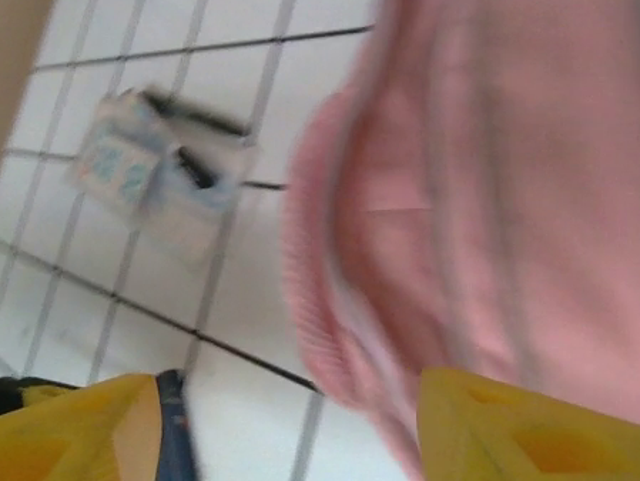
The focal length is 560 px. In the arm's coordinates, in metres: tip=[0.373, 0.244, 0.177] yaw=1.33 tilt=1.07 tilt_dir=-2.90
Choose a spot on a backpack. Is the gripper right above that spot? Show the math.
Backpack: pixel (506, 207)
Spot straight below the gripper: (577, 422)
Offset right in the picture ≈ 0.006 m (as if seen from straight overhead; perspective puts the point's pixel left of the landing spot)
Offset up in the picture ≈ 0.067 m
Picture right, in the arm's axes = (cos(yaw), sin(yaw)) = (cos(1.33), sin(1.33)) = (0.238, 0.971)
Picture up, in the arm's axes = (-sin(yaw), cos(yaw)) = (-0.971, 0.238)
Move = offset right · picture right + offset up · picture up = 0.006 · (0.238, 0.971) + 0.067 · (-0.971, 0.238) = (-0.064, 0.022) m
Target = tip + move = (0.373, 0.244) + (-0.064, 0.022) = (0.309, 0.266) m
Length of the move = √((-0.064)² + 0.022²) = 0.068 m
Lined up (within 0.02 m)? 0.068 ≥ 0.02, so no
